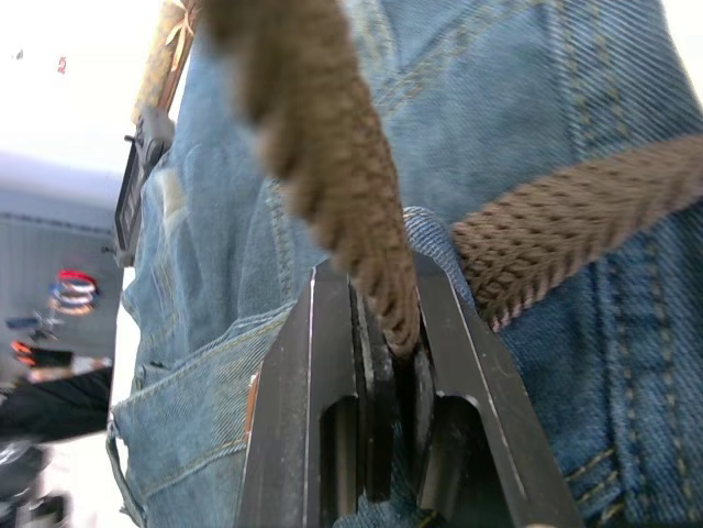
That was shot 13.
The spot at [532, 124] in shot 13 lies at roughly 10.2 centimeters from the camera.
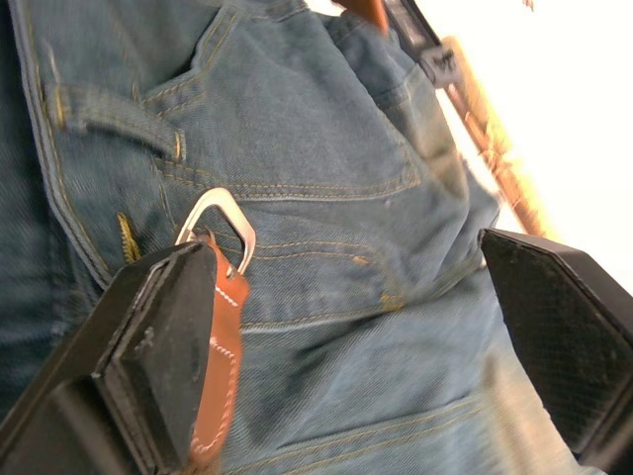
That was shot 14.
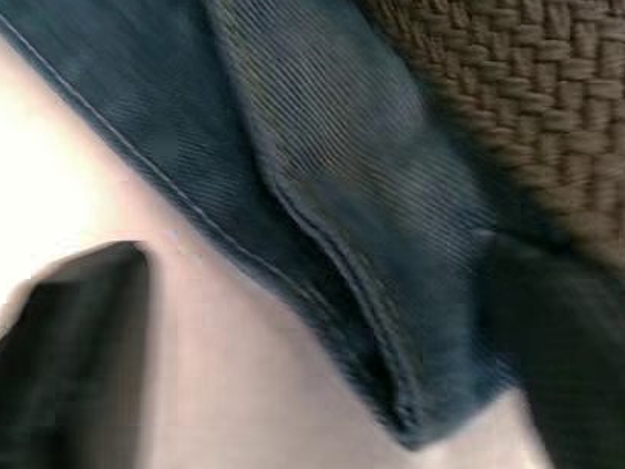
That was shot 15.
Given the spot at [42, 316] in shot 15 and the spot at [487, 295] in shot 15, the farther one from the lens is the spot at [487, 295] in shot 15.
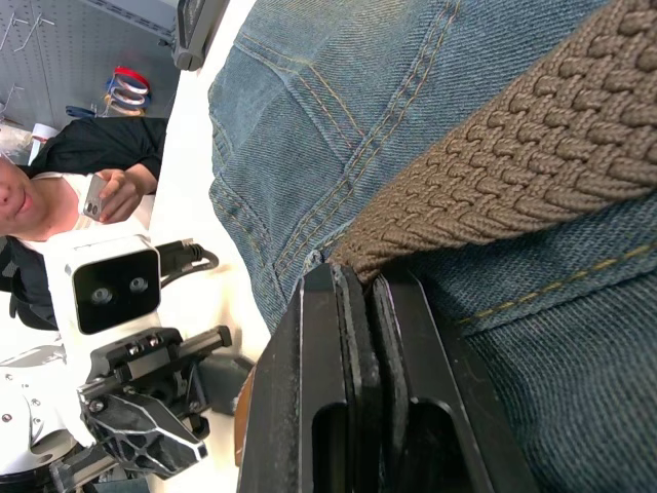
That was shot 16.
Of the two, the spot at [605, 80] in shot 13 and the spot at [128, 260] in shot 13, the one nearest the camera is the spot at [605, 80] in shot 13.
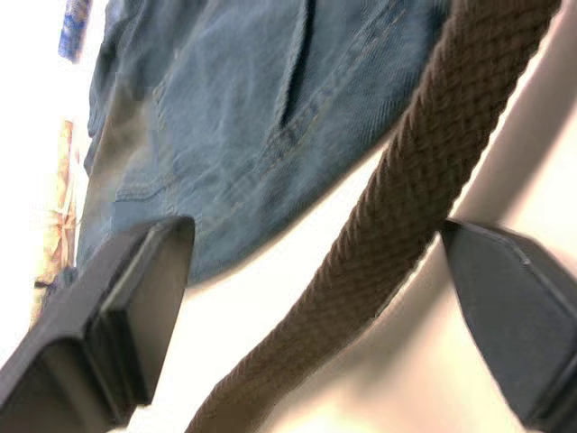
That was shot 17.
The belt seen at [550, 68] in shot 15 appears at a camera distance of 9.1 centimeters.
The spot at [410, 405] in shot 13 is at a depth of 6.3 centimeters.
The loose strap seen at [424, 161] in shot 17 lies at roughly 7.6 centimeters from the camera.
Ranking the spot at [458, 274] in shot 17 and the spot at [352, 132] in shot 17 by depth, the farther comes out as the spot at [352, 132] in shot 17.
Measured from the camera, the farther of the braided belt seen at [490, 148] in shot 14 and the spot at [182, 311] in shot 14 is the braided belt seen at [490, 148] in shot 14.
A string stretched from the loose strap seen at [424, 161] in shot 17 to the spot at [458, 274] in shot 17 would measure 2.8 centimeters.
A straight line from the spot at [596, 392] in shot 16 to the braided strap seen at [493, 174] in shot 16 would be 4.1 centimeters long.
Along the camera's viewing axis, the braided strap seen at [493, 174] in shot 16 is 7.2 centimeters out.
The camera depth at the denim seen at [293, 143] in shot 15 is 10.6 centimeters.
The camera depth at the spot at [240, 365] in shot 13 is 14.2 centimeters.
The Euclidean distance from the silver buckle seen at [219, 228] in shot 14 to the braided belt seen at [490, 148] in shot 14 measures 47.8 centimeters.
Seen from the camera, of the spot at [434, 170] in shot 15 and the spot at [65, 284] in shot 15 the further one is the spot at [434, 170] in shot 15.
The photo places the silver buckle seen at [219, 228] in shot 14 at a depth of 14.6 centimeters.
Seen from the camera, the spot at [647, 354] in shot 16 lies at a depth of 6.2 centimeters.
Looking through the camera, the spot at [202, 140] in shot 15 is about 11.5 centimeters away.
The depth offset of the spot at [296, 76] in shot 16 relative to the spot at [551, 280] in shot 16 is 9.8 centimeters.
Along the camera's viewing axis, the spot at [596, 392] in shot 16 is 6.5 centimeters out.
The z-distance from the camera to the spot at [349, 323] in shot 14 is 18.4 centimeters.
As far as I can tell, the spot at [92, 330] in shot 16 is 19.7 centimeters from the camera.
